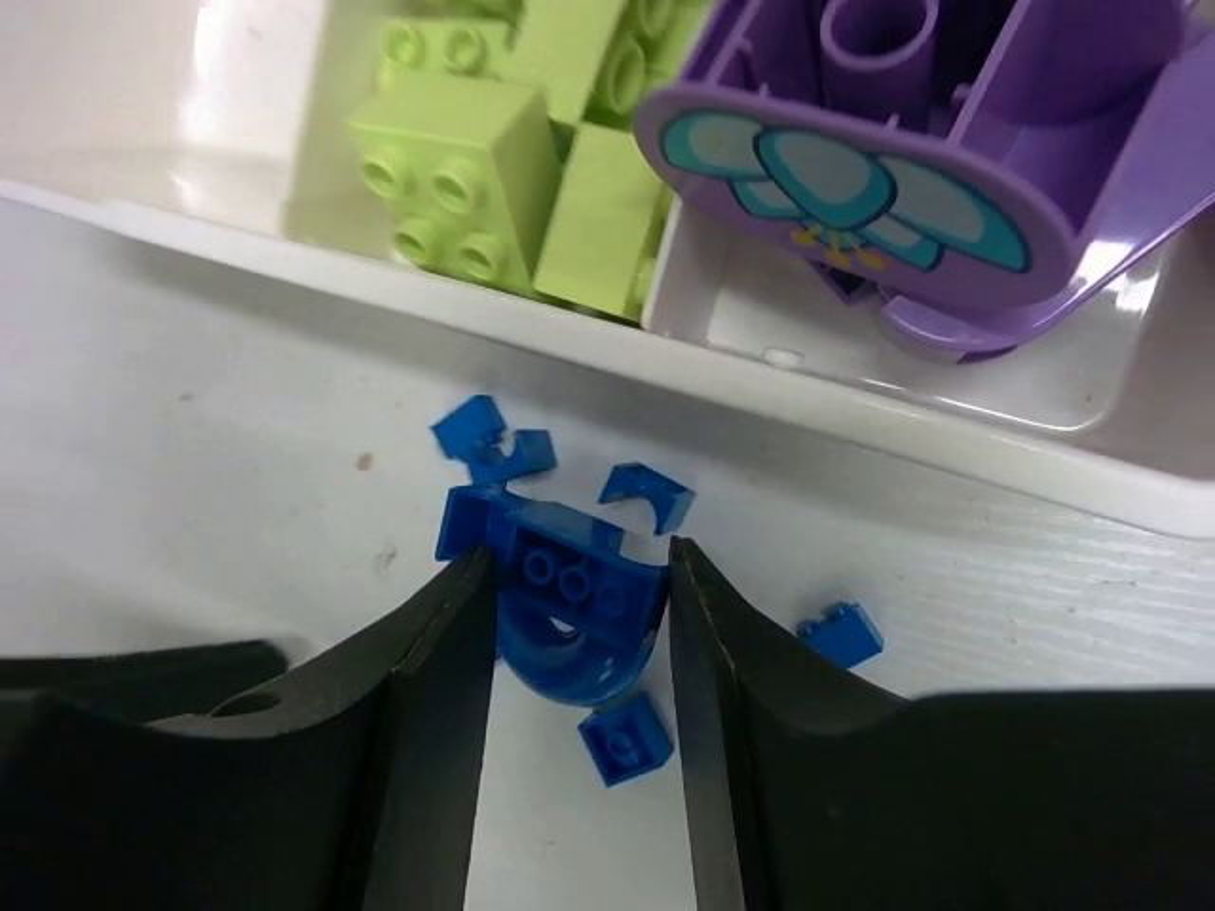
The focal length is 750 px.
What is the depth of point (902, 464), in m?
0.15
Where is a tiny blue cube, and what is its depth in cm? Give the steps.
Position in the image: (627, 739)
Edge pixels: (593, 756), (661, 723)
Apparent span = √((661 − 593)² + (756 − 723)²) = 76 px
Physical span ≈ 1.8 cm
Depth = focal length × physical span / apparent span = 750 × 1.8 / 76 = 17.8 cm
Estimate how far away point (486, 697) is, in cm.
12.6
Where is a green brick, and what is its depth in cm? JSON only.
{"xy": [458, 152], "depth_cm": 12.9}
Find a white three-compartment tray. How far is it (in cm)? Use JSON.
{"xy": [179, 124], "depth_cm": 21.7}
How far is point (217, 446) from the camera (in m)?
0.22
